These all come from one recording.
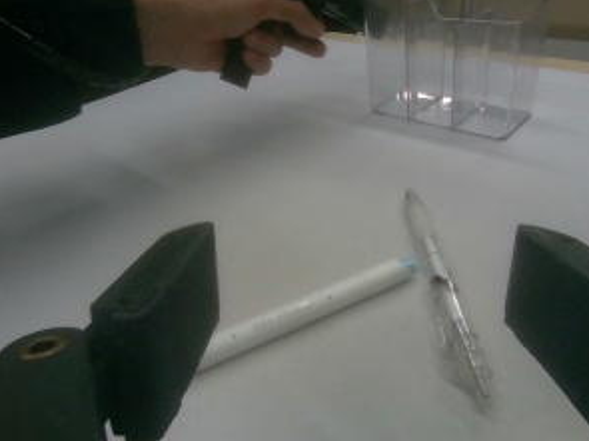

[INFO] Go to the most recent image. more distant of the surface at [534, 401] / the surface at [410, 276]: the surface at [410, 276]
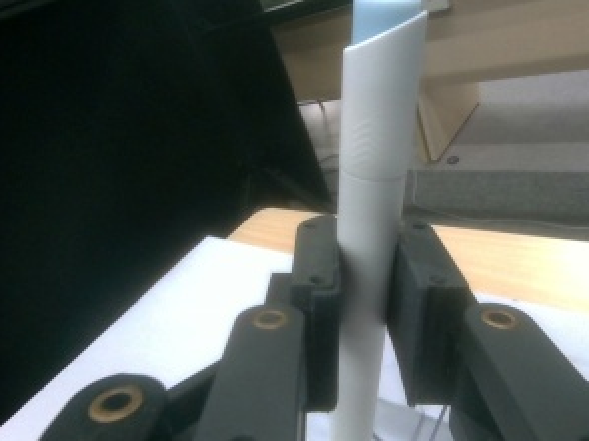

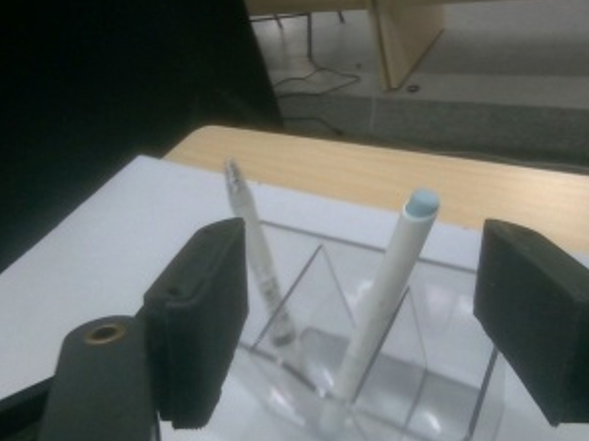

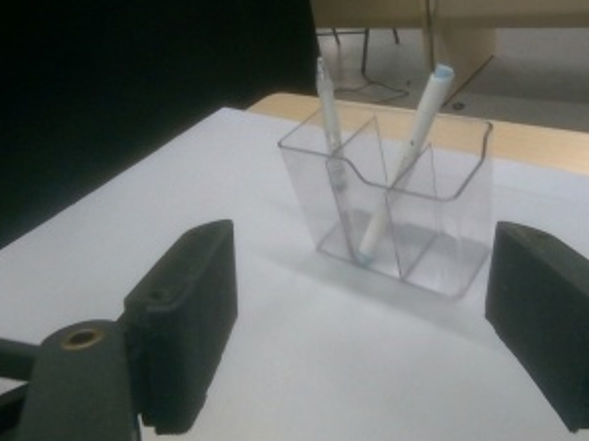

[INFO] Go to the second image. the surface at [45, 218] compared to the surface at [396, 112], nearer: the surface at [396, 112]
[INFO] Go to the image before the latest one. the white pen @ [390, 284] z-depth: 7 inches
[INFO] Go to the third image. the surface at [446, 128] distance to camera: 59 inches
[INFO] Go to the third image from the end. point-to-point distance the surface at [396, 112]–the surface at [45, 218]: 49 inches
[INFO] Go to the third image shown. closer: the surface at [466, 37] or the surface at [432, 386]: the surface at [432, 386]
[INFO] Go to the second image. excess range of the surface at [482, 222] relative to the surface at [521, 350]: 54 inches
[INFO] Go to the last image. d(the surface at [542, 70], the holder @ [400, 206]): 80 inches
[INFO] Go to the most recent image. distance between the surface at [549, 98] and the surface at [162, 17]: 58 inches
